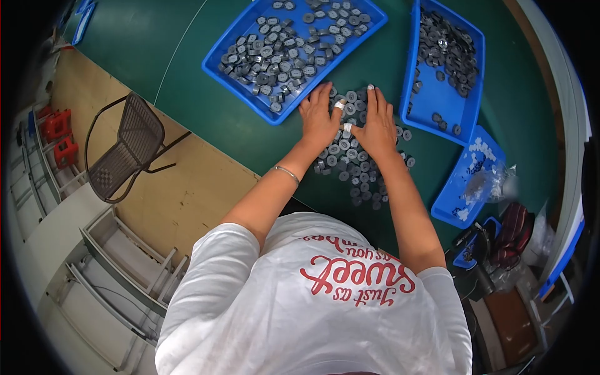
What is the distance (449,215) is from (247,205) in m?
0.653

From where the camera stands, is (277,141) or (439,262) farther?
(277,141)

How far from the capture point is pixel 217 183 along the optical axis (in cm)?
138.3

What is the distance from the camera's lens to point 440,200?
505 millimetres

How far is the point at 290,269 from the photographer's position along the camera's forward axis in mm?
204

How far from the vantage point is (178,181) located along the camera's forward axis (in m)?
1.453

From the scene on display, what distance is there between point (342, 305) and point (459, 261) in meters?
0.864

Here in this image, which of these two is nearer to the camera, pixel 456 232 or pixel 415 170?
pixel 415 170

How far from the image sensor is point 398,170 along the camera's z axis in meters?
0.343

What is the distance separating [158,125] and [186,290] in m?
1.014

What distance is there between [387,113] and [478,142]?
389 mm

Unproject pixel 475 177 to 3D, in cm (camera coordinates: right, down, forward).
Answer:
(59.6, -2.6, 47.1)

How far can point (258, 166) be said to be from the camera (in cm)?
51.1

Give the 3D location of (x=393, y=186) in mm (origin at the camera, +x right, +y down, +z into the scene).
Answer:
(171, 2, 338)

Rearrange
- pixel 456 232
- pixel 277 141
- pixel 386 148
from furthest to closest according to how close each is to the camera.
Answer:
pixel 456 232
pixel 277 141
pixel 386 148

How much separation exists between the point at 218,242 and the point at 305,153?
0.745 ft

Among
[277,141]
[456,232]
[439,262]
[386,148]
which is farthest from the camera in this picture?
[456,232]

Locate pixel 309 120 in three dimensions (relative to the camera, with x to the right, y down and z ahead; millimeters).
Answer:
(13, -135, 389)

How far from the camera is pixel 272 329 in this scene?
15.2cm

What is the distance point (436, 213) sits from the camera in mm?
515

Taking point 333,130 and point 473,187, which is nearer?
point 333,130

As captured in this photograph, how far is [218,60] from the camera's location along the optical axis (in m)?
0.359

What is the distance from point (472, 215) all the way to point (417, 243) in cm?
50.5
